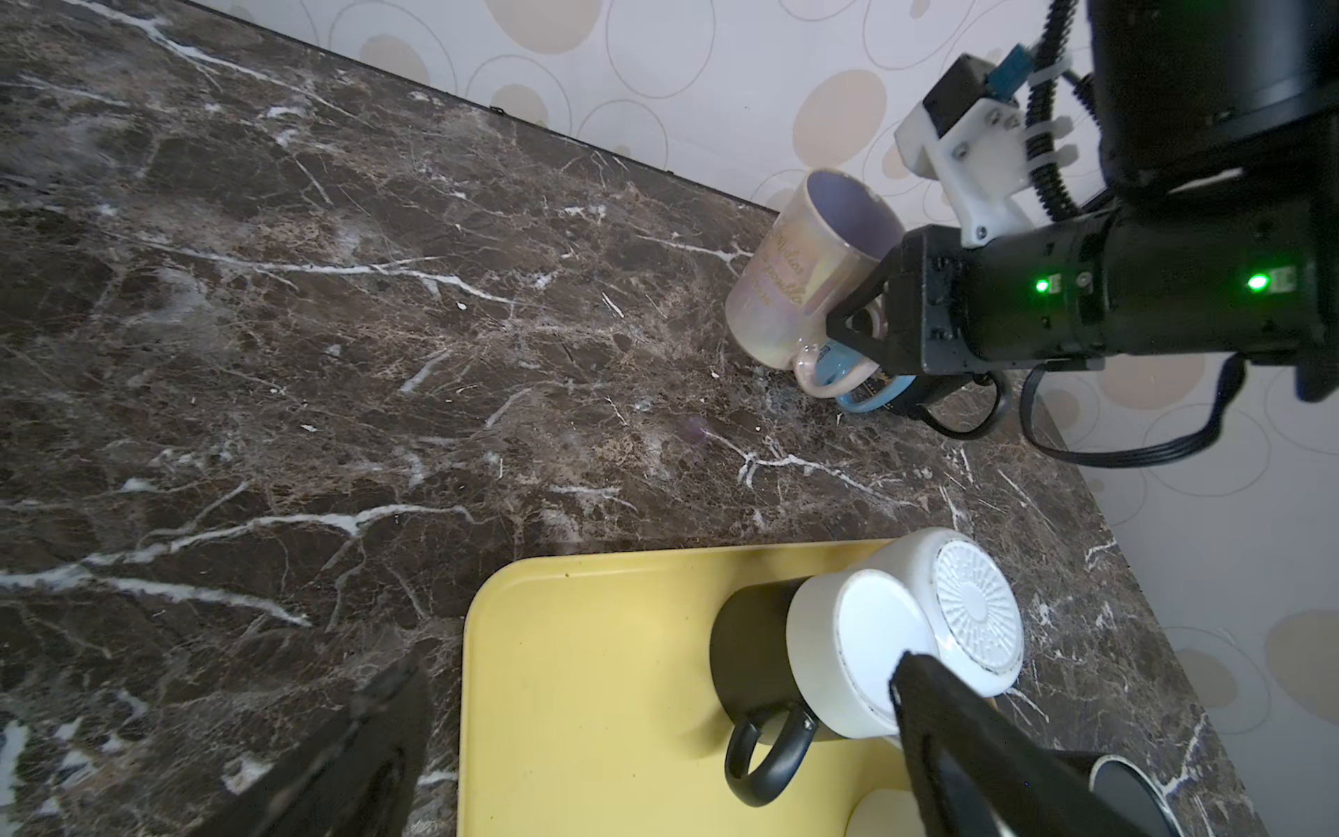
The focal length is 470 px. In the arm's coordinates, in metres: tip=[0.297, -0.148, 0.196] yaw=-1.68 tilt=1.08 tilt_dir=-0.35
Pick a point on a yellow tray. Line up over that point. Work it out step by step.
Yellow tray: at (593, 716)
Going straight down, the gripper lands at: (509, 719)
Gap right in the picture ≈ 0.044 m
Gap up in the picture ≈ 0.001 m
Picture right, in the arm's axes = (cos(yaw), sin(yaw)) = (cos(-1.68), sin(-1.68)) = (-0.109, -0.994)
Picture up, in the arm's axes = (-sin(yaw), cos(yaw)) = (0.994, -0.109)
Move = gap right × picture right + gap up × picture up = 0.044 × (-0.109, -0.994) + 0.001 × (0.994, -0.109) = (-0.004, -0.044) m
Target = tip + move = (0.297, -0.148) + (-0.004, -0.044) = (0.293, -0.192) m
Length of the move = √((-0.004)² + (-0.044)²) = 0.044 m
Lined up to begin with (within 0.02 m)? 0.044 ≥ 0.02, so no
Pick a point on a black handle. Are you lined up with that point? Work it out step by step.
Black handle: at (760, 786)
Going straight down, the gripper lands at: (509, 719)
Gap right in the picture ≈ 0.112 m
Gap up in the picture ≈ -0.027 m
Picture right, in the arm's axes = (cos(yaw), sin(yaw)) = (cos(-1.68), sin(-1.68)) = (-0.109, -0.994)
Picture up, in the arm's axes = (-sin(yaw), cos(yaw)) = (0.994, -0.109)
Move = gap right × picture right + gap up × picture up = 0.112 × (-0.109, -0.994) + (-0.027) × (0.994, -0.109) = (-0.039, -0.108) m
Target = tip + move = (0.297, -0.148) + (-0.039, -0.108) = (0.258, -0.256) m
Length of the move = √((-0.039)² + (-0.108)²) = 0.115 m
Lined up (within 0.02 m)? 0.115 ≥ 0.02, so no
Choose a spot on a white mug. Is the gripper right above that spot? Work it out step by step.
White mug: at (844, 248)
Going straight down, the gripper lands at: (509, 719)
Gap right in the picture ≈ 0.148 m
Gap up in the picture ≈ 0.240 m
Picture right, in the arm's axes = (cos(yaw), sin(yaw)) = (cos(-1.68), sin(-1.68)) = (-0.109, -0.994)
Picture up, in the arm's axes = (-sin(yaw), cos(yaw)) = (0.994, -0.109)
Move = gap right × picture right + gap up × picture up = 0.148 × (-0.109, -0.994) + 0.240 × (0.994, -0.109) = (0.222, -0.173) m
Target = tip + move = (0.297, -0.148) + (0.222, -0.173) = (0.519, -0.321) m
Length of the move = √(0.222² + (-0.173)²) = 0.281 m
Lined up (within 0.02 m)? 0.281 ≥ 0.02, so no
